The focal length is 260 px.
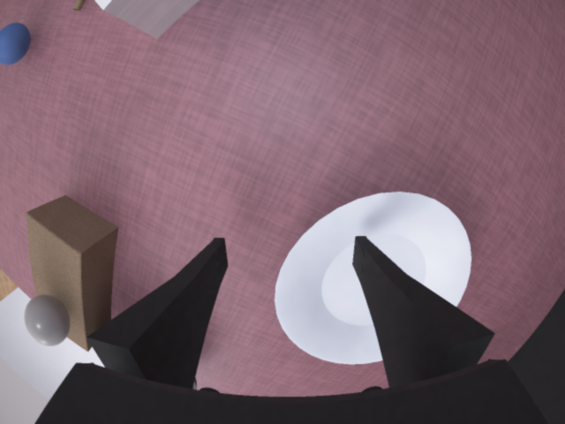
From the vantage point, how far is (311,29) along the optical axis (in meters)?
0.121

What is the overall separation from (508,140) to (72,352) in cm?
224.6

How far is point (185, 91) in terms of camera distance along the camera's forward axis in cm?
13.5

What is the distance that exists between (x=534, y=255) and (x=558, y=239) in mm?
47

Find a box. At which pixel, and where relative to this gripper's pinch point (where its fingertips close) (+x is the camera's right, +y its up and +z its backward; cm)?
[73,262], offset (-13.9, -0.9, 2.2)

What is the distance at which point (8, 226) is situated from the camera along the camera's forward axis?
0.174m

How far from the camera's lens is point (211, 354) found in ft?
0.665

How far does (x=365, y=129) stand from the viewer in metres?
0.139

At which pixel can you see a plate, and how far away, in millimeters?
(332, 283), 168 millimeters

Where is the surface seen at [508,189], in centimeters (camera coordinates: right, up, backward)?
(17.8, 1.8, -14.5)

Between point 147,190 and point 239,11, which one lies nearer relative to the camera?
point 239,11

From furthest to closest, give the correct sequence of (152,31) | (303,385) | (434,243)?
1. (303,385)
2. (434,243)
3. (152,31)

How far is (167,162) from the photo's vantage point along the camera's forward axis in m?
0.149

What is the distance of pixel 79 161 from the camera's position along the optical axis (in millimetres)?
149

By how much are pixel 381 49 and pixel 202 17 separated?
11.0 cm

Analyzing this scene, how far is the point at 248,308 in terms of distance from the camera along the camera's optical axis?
182 millimetres

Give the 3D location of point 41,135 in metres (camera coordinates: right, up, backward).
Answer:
(-0.205, 0.065, -0.142)

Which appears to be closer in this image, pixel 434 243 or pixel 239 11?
pixel 239 11

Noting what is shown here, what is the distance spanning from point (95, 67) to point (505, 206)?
326 mm

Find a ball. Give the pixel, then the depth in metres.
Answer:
[47,320], 0.110 metres
